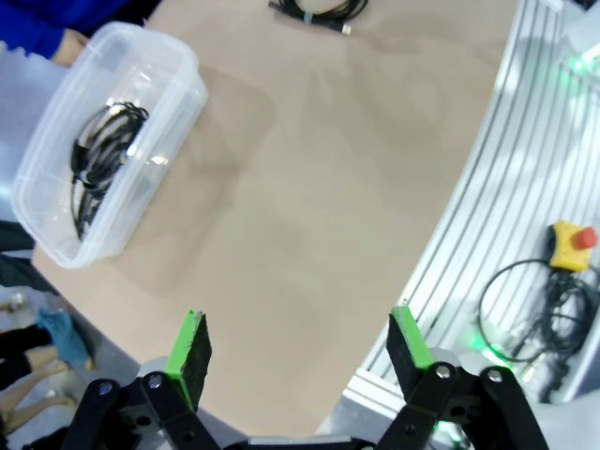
The 3D distance between the spot at pixel 277,80 and the spot at pixel 130,124 comes to 9 inches.
Of the spot at pixel 226,96 and the spot at pixel 97,412, the lower depth value goes to the spot at pixel 97,412.
Subtracting the depth of the spot at pixel 376,304 from that of the spot at pixel 543,250 gives 4 inches.
